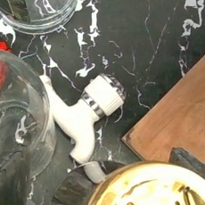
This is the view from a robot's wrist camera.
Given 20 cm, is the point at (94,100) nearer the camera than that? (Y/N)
N
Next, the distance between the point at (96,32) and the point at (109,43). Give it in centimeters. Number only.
1.9
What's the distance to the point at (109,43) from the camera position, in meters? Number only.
0.428
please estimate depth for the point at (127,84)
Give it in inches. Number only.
16.4
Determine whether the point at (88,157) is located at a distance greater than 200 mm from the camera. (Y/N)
Y
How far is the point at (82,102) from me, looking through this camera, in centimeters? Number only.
38.1
